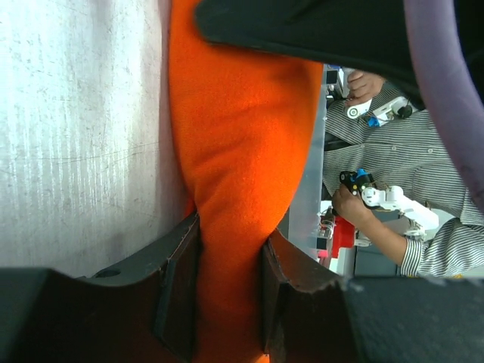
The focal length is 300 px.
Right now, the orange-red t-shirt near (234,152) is 0.047 metres from the gripper tips.
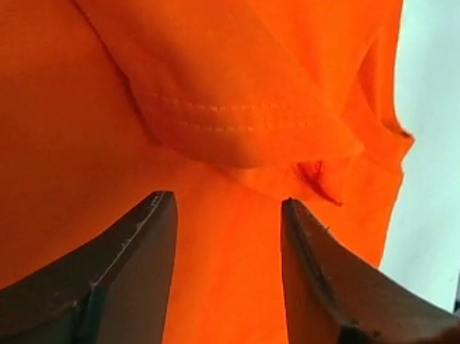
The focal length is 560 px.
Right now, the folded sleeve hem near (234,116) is 0.026 metres from the gripper tips.
